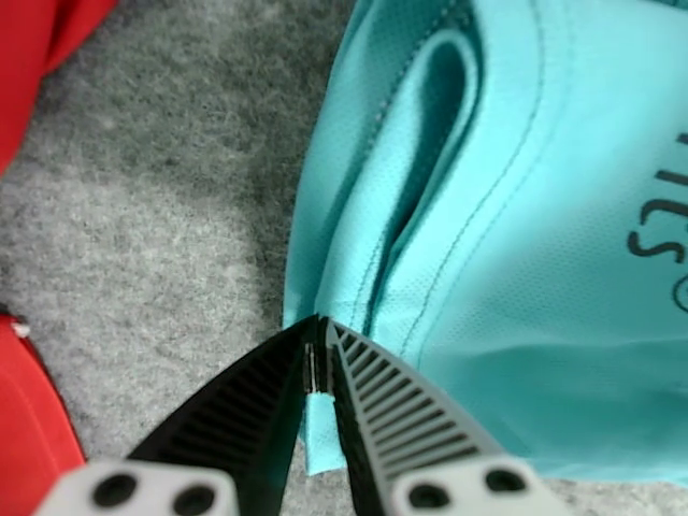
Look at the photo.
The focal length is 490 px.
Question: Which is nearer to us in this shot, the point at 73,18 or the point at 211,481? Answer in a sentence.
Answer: Comparing the point at 73,18 and the point at 211,481, the smaller distance from the camera belongs to the point at 211,481.

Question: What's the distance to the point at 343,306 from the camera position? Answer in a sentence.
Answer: The image puts the point at 343,306 at a depth of 138 millimeters.

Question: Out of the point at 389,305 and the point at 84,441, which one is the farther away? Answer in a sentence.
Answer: Between the point at 389,305 and the point at 84,441, the one lying at greater depth is the point at 84,441.

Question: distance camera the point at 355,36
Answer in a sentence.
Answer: From the lens, the point at 355,36 is about 115 millimeters away.

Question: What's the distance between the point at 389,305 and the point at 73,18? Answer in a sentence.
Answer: The vector from the point at 389,305 to the point at 73,18 has a length of 107 millimeters.

